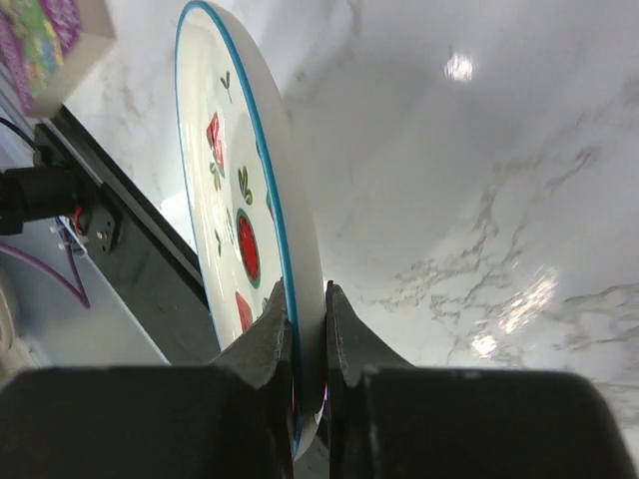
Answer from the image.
Give me the direct distance from the spot at column 611, row 301 to the spot at column 441, row 345. Report lengths in centimetres. Just the number.
9.5
Less than 100 centimeters between the lens and the spot at column 19, row 323? Write 1 for yes and 0 for no.
1
Camera-to-spot at column 386, row 309 range? Report lengths in centimetres. Just the number.
26.5
